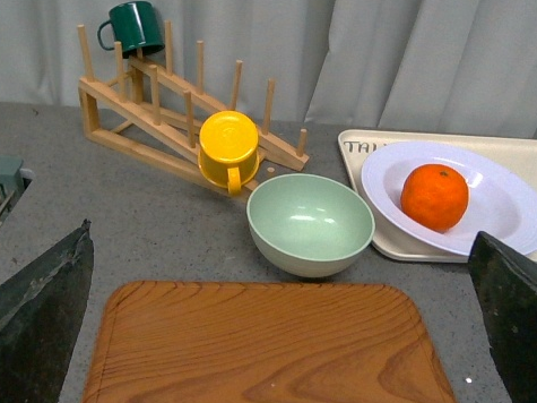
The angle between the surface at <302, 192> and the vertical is 27 deg.
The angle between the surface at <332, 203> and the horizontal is 62 deg.
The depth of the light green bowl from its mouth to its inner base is 5.0 centimetres.
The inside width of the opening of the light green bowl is 13.0 centimetres.
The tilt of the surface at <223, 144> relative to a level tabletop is 40 deg.
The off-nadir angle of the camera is 51 deg.
